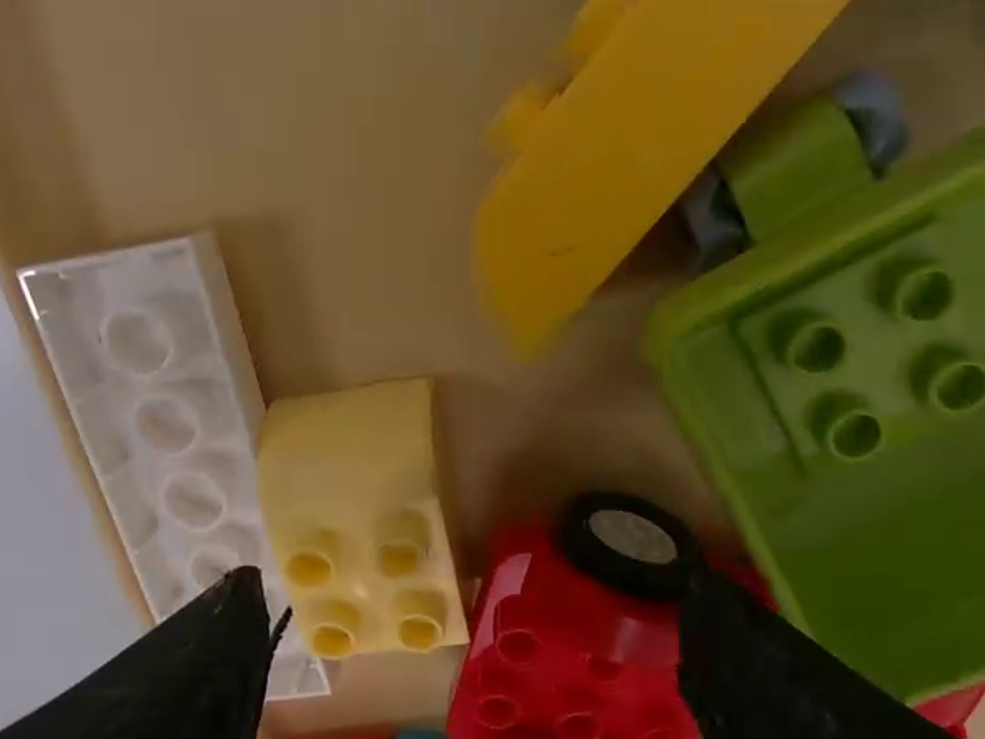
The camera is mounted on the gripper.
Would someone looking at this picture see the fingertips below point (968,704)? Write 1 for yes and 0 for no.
0

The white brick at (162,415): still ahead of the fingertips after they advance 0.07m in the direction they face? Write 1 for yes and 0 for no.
0

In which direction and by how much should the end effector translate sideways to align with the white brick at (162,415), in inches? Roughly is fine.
left: 2

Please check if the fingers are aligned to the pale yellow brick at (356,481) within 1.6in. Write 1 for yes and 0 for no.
1

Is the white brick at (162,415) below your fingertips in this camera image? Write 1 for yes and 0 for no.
0

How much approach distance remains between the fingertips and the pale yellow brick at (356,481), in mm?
24

